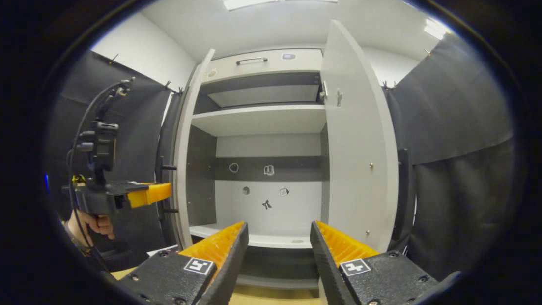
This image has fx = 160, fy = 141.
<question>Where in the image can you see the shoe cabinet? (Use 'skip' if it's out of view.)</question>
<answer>x=263, y=144</answer>
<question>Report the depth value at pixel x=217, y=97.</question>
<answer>24.8 in</answer>
